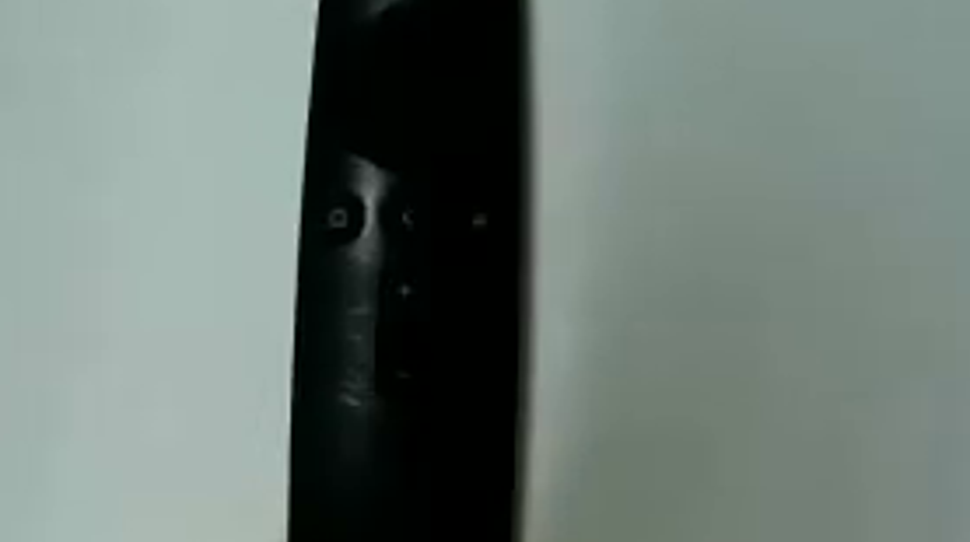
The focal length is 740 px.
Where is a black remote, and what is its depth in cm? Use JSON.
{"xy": [407, 295], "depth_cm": 11.2}
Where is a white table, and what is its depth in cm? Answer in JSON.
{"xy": [936, 187], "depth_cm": 13.4}
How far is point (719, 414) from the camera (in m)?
0.128
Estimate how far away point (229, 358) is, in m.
0.134
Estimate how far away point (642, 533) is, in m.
0.124
